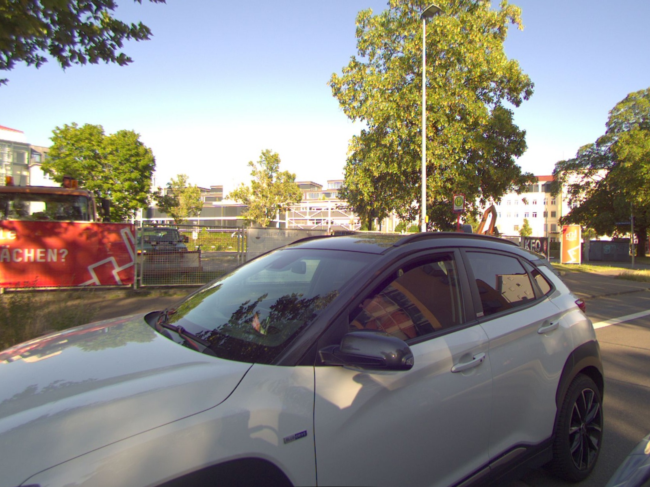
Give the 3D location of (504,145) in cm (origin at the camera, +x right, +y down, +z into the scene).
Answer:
(709, -370, 1569)

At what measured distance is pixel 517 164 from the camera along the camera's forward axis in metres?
16.6

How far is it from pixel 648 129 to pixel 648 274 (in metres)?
9.29

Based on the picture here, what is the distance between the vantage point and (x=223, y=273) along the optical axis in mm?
2801

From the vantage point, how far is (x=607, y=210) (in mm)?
34497

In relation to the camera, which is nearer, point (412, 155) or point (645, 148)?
point (412, 155)

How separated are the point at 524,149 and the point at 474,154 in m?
3.89

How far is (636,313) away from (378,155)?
984 centimetres

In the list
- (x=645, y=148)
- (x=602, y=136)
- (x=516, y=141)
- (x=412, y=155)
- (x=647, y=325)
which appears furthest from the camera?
(x=602, y=136)

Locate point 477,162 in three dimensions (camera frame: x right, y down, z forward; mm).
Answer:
(6856, -3494, 17859)

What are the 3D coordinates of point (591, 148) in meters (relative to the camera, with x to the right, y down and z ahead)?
(25.82, -8.88, 38.45)

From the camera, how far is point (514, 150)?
15.0m

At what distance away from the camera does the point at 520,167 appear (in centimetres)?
1644

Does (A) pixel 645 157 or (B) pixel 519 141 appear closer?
(B) pixel 519 141

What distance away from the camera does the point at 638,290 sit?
14142mm

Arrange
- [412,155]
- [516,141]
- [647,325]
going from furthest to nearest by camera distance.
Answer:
[412,155], [516,141], [647,325]

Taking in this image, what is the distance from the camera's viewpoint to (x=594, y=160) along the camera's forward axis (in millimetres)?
36983

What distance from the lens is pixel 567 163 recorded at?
1520 inches

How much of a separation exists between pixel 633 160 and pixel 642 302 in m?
12.6

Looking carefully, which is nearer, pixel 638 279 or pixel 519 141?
pixel 519 141

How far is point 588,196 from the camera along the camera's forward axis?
3770 centimetres

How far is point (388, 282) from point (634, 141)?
76.9 ft

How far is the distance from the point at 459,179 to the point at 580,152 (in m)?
31.9
